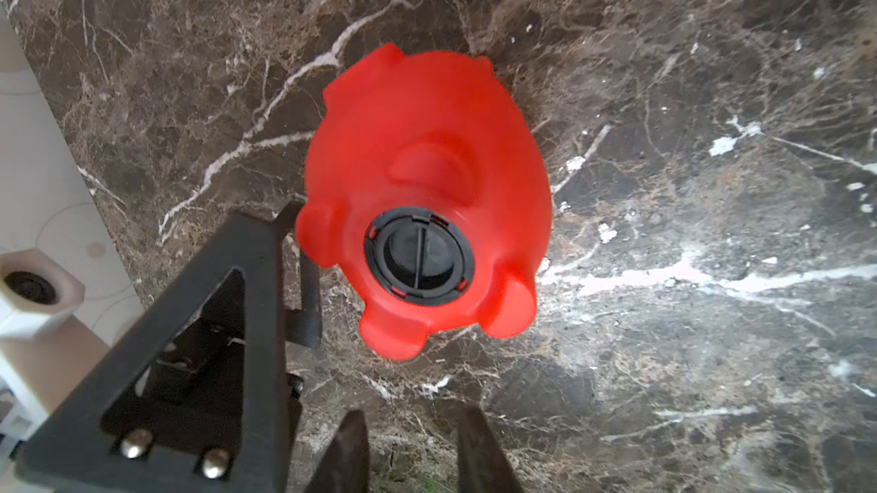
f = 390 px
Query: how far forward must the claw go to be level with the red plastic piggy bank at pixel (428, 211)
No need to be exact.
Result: About 6 cm
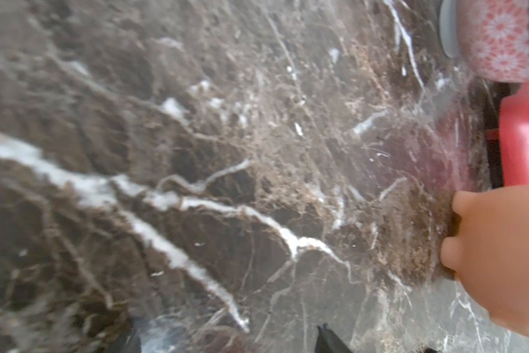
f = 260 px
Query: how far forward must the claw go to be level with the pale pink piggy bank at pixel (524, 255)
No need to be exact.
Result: About 10 cm
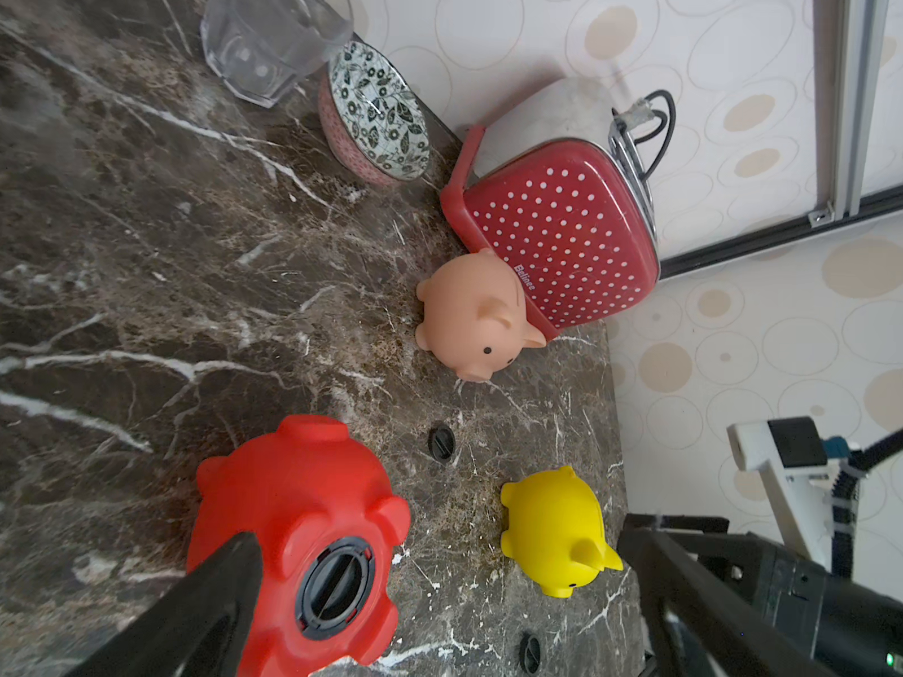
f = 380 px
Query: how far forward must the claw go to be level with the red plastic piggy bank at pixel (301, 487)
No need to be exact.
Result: About 7 cm
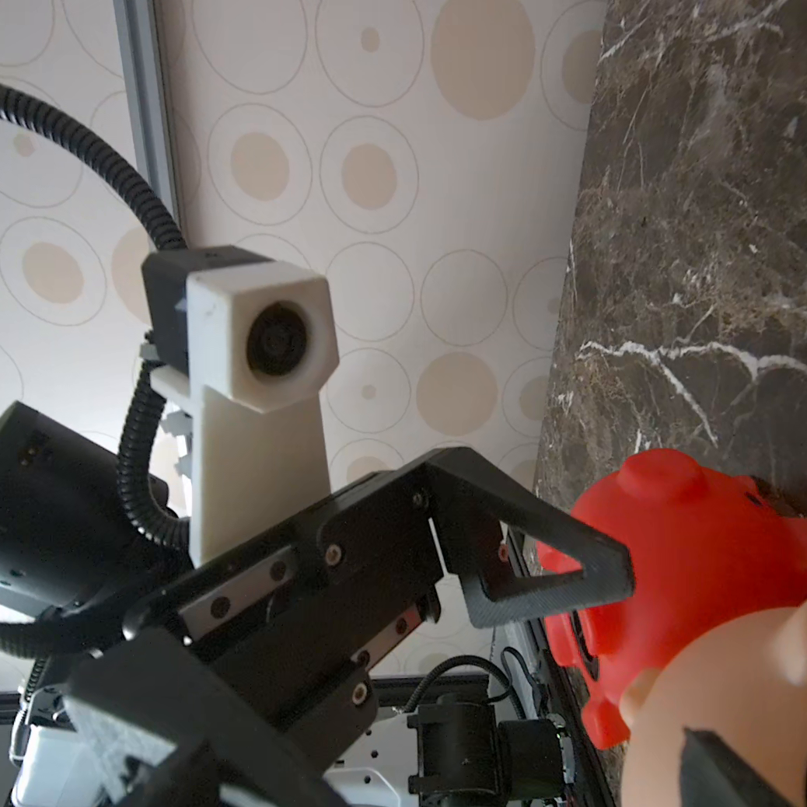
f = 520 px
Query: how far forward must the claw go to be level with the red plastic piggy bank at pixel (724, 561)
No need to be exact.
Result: About 10 cm
